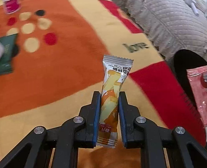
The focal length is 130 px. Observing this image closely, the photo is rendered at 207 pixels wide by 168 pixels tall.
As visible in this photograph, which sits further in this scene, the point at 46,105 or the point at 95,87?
the point at 95,87

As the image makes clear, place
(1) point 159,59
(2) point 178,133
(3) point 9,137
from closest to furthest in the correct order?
(2) point 178,133
(3) point 9,137
(1) point 159,59

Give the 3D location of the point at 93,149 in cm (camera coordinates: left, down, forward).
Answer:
(1.4, 8.6, 15.2)

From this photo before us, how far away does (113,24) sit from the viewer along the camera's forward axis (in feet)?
0.86

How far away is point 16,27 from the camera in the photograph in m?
0.22

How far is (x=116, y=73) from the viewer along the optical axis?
0.12 metres

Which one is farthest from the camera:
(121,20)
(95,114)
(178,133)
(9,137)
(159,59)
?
(121,20)

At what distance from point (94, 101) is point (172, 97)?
0.17 m

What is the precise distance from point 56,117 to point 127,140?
0.395ft

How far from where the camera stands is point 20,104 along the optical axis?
0.16 meters

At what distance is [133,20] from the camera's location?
3.419ft

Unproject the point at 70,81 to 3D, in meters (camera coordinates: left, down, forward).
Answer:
(0.050, -0.003, 0.189)

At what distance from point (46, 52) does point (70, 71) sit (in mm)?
61

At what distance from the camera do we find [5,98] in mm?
157

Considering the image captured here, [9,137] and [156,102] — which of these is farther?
[156,102]

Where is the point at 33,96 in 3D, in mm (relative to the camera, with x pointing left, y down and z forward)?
(103, 22, 169)

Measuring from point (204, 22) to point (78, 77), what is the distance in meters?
0.92

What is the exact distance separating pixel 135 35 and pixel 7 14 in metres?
0.34

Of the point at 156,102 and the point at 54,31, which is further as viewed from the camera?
the point at 54,31

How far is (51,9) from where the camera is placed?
0.26m

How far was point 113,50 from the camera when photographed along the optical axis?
0.23m

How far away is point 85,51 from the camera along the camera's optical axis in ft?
0.71

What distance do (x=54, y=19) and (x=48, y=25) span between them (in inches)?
0.94
